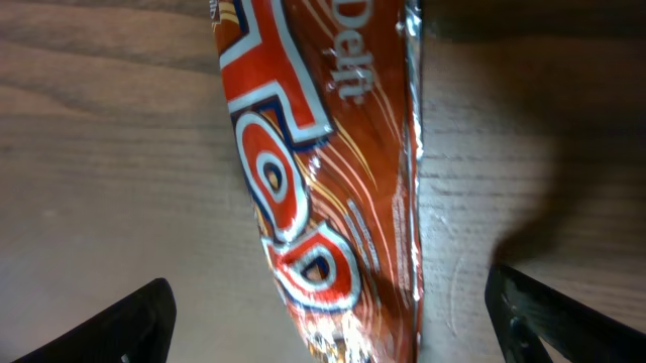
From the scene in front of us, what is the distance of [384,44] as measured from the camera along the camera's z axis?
0.063 metres

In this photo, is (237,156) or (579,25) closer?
(579,25)

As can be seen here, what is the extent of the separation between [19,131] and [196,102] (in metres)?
0.094

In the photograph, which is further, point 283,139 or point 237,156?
point 237,156

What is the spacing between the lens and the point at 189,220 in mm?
131

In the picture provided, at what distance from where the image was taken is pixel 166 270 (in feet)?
0.516

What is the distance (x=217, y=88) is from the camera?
95mm

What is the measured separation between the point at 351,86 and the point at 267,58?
18mm

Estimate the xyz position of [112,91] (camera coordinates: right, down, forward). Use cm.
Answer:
(-6.9, -2.9, 10.8)

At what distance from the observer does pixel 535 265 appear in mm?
93

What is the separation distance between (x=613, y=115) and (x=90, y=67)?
143mm

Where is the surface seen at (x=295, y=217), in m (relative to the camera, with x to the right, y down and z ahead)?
(-0.006, 0.009, 0.081)

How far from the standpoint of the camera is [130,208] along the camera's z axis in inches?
5.49

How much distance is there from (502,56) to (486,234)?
0.049 m

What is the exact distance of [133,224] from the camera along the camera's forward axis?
0.145m

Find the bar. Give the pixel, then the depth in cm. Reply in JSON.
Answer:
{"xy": [323, 182], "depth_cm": 7.5}

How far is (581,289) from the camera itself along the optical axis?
3.66 inches

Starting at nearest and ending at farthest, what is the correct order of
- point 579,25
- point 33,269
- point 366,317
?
1. point 579,25
2. point 366,317
3. point 33,269
